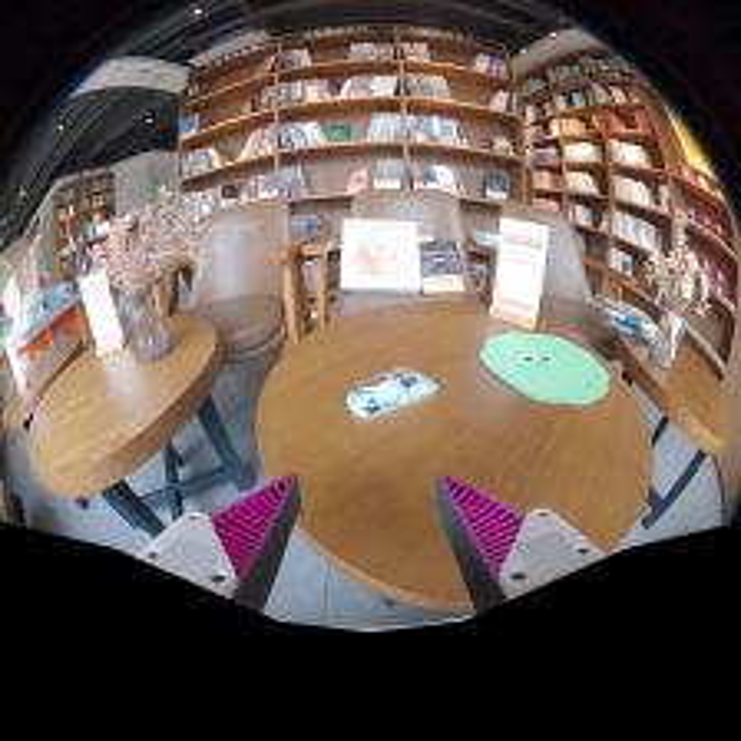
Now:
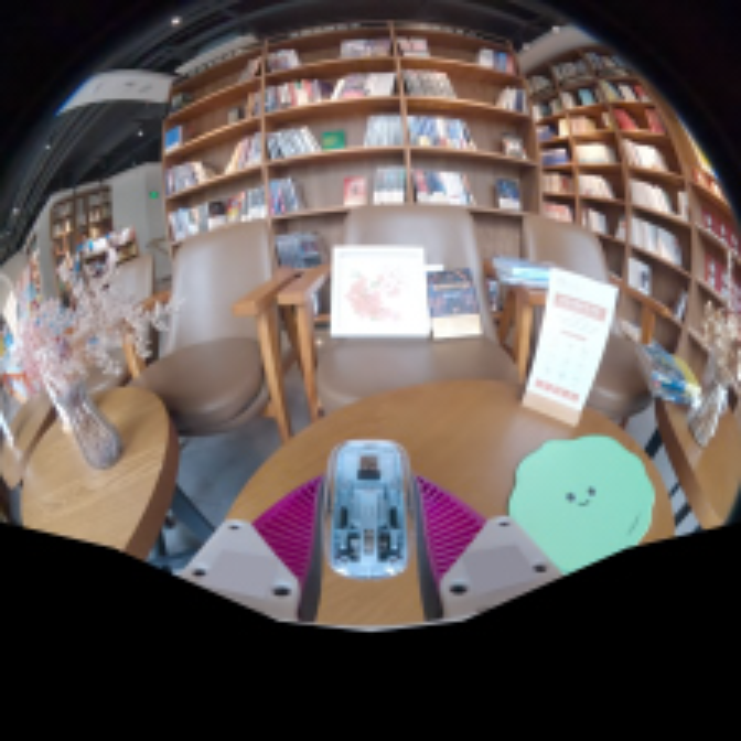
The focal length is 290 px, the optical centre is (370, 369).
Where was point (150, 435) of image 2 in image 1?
[198, 336]
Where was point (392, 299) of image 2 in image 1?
[390, 261]
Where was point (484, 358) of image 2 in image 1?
[465, 305]
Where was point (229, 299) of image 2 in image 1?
[251, 261]
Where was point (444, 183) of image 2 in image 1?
[438, 175]
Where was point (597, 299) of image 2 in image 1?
[535, 235]
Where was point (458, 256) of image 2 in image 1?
[445, 230]
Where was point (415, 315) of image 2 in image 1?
[409, 275]
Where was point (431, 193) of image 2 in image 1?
[425, 183]
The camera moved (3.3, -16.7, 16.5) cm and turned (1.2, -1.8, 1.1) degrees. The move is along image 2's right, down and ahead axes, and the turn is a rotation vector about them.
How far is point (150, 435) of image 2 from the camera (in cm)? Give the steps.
Same point in image 1: (198, 336)
Lens distortion: too large to triangulate
Depth ≈ 38.1 cm
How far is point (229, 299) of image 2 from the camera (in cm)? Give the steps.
Same point in image 1: (251, 261)
Lens distortion: too large to triangulate
Depth ≈ 93.4 cm
